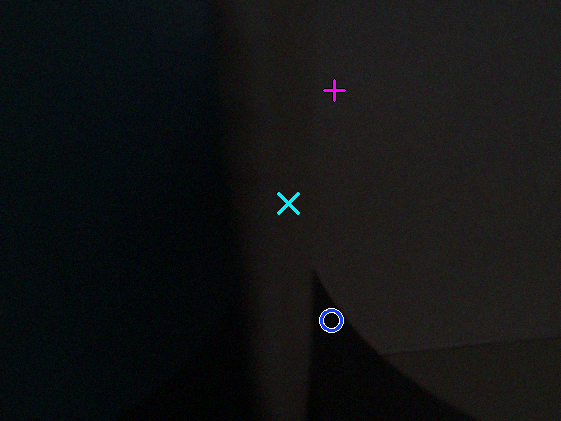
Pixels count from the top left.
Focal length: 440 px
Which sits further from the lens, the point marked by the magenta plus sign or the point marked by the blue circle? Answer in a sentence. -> Comparing the point marked by the blue circle with the point marked by the magenta plus sign, the object at greater depth is the point marked by the magenta plus sign.
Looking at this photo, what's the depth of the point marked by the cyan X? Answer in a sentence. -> From the viewpoint of this photo, the point marked by the cyan X is 166 mm away.
